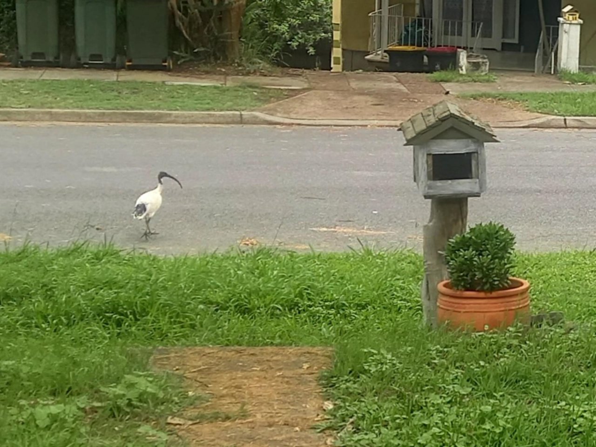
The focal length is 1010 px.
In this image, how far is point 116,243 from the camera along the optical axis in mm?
7266

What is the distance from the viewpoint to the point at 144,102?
13750mm

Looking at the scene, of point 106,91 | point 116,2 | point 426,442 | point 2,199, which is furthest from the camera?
point 116,2

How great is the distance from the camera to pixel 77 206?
8320 mm

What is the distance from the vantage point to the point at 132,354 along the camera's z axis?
4664mm

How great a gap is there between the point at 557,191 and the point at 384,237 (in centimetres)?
245

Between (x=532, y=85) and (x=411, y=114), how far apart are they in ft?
12.2

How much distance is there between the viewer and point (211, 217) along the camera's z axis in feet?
26.5

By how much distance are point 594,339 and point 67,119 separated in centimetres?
950

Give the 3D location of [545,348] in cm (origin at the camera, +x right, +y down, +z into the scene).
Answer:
(114, 57, 464)

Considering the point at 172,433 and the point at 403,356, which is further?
the point at 403,356

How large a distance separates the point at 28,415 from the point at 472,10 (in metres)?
18.9

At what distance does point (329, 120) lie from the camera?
13.5 m

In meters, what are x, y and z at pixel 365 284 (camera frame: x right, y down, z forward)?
(0.40, 0.36, 5.94)

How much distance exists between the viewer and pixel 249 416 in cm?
401

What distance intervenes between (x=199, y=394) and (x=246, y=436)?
1.62ft

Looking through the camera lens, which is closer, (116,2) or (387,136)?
(387,136)

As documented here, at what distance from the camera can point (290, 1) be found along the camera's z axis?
1994 cm

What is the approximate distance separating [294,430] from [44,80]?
12152 mm

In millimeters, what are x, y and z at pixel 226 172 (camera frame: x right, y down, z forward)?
(-692, -497, 9836)

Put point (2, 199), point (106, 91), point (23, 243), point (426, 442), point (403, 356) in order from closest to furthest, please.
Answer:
point (426, 442), point (403, 356), point (23, 243), point (2, 199), point (106, 91)

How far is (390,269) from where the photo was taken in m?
6.28
